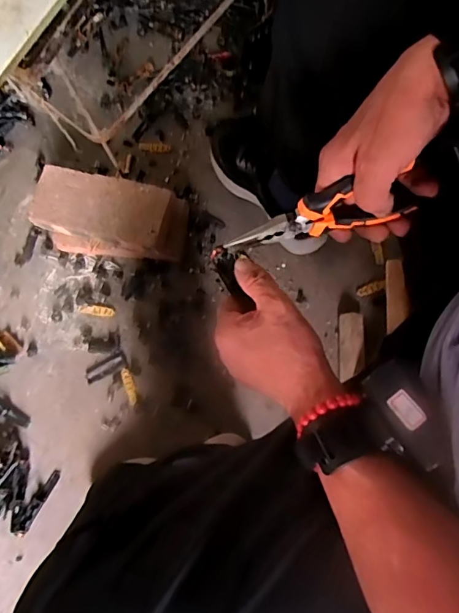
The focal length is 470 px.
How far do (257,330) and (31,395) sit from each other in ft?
1.815

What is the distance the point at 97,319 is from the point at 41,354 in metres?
0.109

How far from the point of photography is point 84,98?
2.874 feet

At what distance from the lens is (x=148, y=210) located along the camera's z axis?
72.9 centimetres

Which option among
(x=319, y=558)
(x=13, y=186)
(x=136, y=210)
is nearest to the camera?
(x=319, y=558)

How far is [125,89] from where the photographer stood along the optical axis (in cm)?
85.5

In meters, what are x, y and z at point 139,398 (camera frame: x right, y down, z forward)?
(-0.144, 0.147, 0.755)

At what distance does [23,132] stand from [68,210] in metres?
0.233

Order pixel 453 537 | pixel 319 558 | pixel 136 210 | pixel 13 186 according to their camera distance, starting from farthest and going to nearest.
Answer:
pixel 13 186 → pixel 136 210 → pixel 319 558 → pixel 453 537

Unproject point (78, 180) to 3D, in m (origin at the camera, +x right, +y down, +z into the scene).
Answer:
(-0.240, -0.199, 0.749)

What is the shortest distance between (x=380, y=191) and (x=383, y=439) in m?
0.167

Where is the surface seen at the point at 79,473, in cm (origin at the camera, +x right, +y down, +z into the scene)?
(-23.6, 26.2, 74.2)

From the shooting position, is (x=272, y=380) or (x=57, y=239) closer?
(x=272, y=380)

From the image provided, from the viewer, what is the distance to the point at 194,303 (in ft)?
2.536

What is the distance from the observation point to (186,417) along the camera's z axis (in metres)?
0.741

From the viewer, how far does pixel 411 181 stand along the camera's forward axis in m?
0.360

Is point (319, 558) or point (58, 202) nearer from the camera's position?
point (319, 558)

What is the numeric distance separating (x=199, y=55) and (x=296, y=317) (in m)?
0.675

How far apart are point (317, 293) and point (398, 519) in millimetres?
529

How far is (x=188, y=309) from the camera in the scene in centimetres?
77.3

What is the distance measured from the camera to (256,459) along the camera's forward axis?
39.8 centimetres

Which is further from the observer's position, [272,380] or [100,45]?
[100,45]

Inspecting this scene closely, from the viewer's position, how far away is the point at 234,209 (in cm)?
81.9
